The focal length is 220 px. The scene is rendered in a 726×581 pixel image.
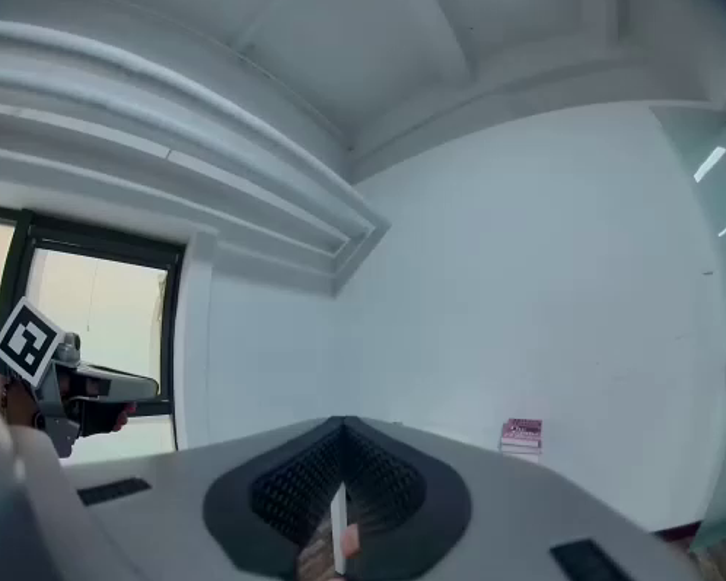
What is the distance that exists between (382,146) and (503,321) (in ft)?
5.611

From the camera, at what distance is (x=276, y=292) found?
1.306 meters

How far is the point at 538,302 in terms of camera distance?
0.960m

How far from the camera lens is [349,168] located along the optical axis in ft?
6.560

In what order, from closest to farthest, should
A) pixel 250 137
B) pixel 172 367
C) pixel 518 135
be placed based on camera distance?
pixel 250 137 → pixel 172 367 → pixel 518 135

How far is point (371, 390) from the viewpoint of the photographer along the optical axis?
1.388m

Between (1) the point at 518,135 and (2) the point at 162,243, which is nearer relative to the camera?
(2) the point at 162,243

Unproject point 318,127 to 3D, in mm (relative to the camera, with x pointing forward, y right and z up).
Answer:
(1789, -384, 1530)

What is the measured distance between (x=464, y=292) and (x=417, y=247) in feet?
1.355

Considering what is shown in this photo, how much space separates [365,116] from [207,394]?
2623 millimetres

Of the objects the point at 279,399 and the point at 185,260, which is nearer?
the point at 185,260

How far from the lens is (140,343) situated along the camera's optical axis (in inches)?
32.98

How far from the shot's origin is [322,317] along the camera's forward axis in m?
1.605

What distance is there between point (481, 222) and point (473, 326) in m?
0.591

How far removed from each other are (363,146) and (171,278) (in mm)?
1957

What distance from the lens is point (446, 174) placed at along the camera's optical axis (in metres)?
1.360

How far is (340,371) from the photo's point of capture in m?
1.554

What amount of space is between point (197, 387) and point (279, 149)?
45.03 inches

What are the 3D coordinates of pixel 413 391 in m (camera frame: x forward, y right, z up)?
(1.233, 0.308, -0.600)

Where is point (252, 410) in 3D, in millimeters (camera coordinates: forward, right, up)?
(1021, -597, -662)

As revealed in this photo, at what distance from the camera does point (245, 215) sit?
1.188m

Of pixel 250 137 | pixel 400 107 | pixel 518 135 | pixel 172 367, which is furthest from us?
pixel 400 107

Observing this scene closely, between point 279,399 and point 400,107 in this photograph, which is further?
point 400,107
